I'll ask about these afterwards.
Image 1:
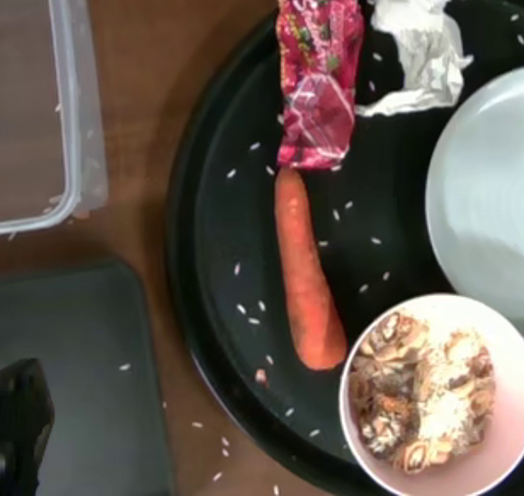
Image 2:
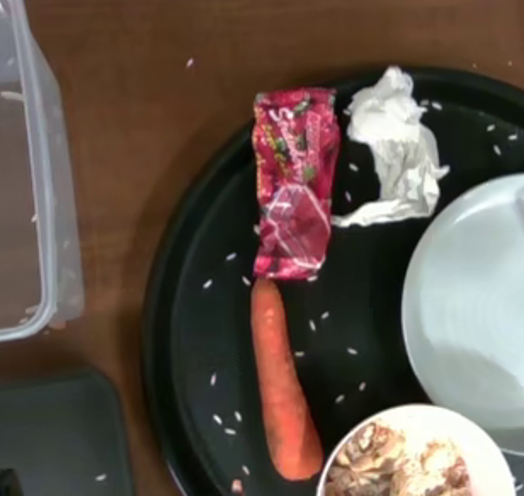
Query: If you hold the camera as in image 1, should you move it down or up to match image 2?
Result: up
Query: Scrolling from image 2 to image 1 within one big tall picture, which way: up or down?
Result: down
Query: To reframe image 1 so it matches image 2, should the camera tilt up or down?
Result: up
